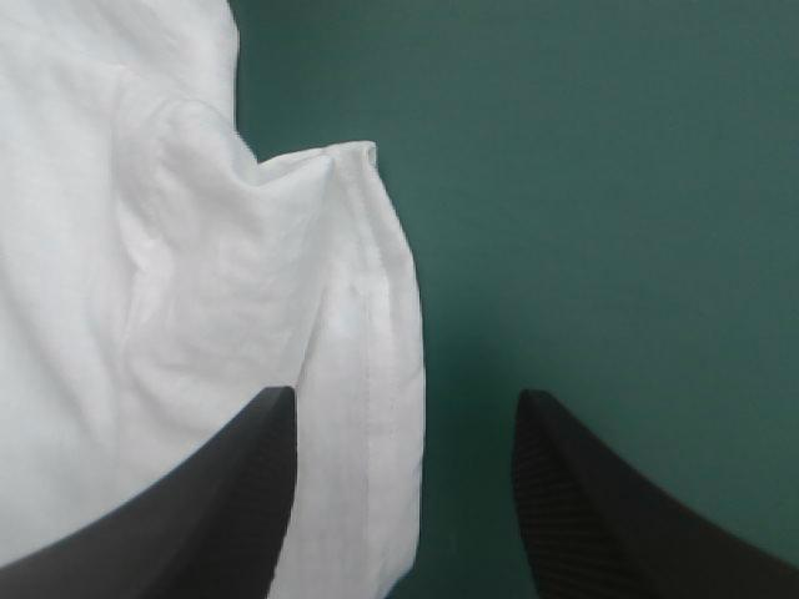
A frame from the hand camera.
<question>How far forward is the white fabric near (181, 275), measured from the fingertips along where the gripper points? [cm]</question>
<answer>Approx. 9.5 cm.</answer>
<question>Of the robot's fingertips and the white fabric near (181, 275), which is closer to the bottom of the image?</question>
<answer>The robot's fingertips.</answer>
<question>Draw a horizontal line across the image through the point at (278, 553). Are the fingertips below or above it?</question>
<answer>Above.</answer>
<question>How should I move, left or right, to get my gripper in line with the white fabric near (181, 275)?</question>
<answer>Left.</answer>
